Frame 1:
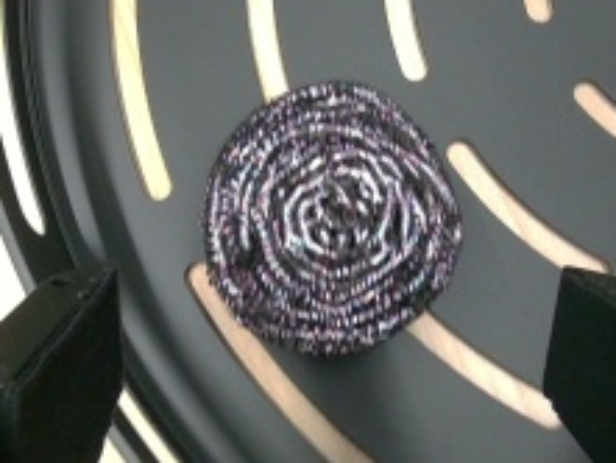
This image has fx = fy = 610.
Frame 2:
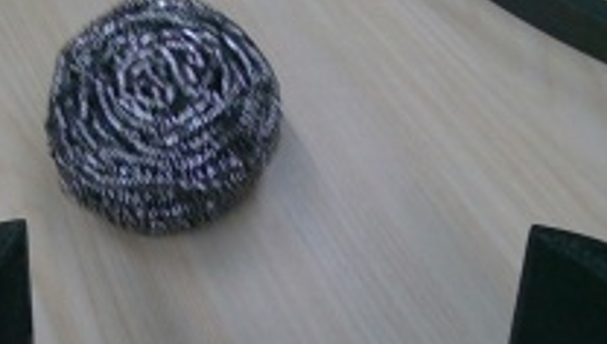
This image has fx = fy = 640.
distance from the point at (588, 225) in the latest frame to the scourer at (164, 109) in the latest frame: 5.0 in
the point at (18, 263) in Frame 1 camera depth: 4.8 in
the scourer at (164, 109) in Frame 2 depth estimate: 5.9 in
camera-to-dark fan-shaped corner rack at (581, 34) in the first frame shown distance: 7.2 in
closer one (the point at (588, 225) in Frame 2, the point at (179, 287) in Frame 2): the point at (179, 287) in Frame 2
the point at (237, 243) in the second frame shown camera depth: 6.9 in
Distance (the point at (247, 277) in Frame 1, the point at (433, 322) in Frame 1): 2.4 in
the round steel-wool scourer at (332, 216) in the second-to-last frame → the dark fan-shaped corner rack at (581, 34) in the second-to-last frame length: 4.1 in
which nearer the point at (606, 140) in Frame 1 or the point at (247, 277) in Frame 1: the point at (247, 277) in Frame 1
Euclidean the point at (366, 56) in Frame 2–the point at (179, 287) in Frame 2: 4.0 in
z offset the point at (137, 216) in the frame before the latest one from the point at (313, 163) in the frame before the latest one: 1.3 in
